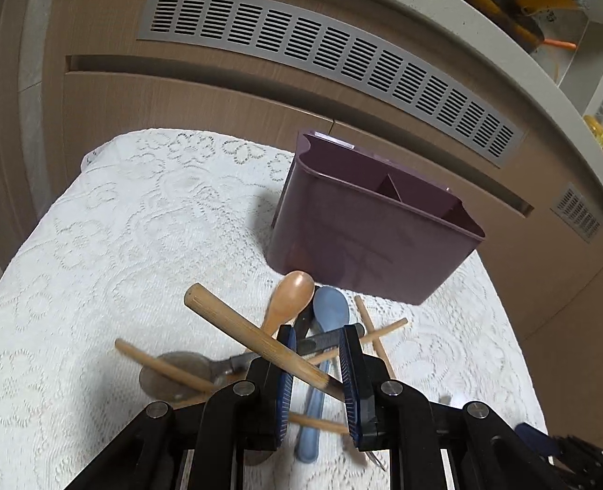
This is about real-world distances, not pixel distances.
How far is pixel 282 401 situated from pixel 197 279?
0.559 feet

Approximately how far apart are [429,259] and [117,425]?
27.6cm

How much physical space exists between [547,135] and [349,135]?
14.38 inches

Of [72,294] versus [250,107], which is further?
[250,107]

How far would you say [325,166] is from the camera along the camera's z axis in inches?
10.33

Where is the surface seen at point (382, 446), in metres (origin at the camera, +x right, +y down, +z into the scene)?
(0.021, 0.054, 0.061)

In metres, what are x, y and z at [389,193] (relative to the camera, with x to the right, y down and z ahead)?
(0.083, -0.050, 0.260)

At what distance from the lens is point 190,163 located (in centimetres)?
32.9

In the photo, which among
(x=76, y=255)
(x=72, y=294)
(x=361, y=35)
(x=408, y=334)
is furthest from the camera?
(x=361, y=35)

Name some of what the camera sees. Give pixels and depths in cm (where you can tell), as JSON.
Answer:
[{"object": "wooden chopstick", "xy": [240, 327]}, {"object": "purple caddy", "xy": [375, 240], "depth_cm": 22.8}]

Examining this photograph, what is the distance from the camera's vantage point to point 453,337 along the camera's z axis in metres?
0.27

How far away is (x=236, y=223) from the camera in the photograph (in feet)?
0.92

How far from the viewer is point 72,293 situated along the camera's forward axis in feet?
0.55

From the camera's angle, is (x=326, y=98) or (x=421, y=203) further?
(x=326, y=98)

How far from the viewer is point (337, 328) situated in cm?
21.7

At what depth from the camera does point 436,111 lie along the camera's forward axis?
0.34m

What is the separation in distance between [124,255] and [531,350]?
1.06 metres

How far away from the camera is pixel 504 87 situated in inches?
11.81
